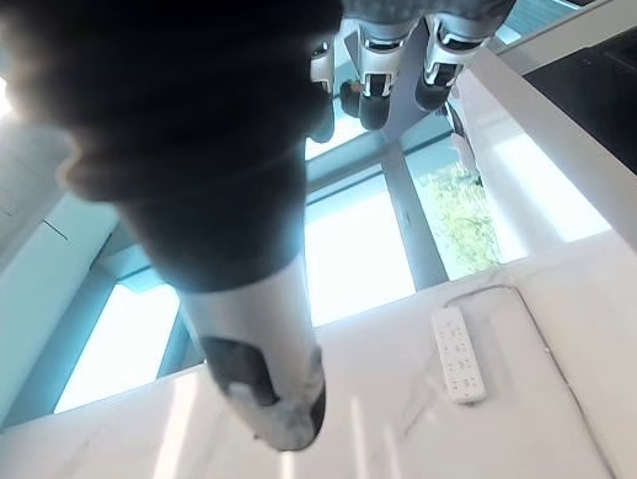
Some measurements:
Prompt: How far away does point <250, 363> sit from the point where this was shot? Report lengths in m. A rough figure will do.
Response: The depth is 0.06 metres.

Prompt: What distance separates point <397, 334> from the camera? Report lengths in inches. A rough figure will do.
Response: Estimated at 36 inches.

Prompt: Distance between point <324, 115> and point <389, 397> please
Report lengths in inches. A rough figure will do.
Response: Straight line: 34 inches.

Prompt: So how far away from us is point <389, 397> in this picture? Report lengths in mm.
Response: It's roughly 824 millimetres from the lens.

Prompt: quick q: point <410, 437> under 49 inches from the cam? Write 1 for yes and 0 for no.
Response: 1

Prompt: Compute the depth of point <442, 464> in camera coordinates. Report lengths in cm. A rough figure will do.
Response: Depth: 70 centimetres.

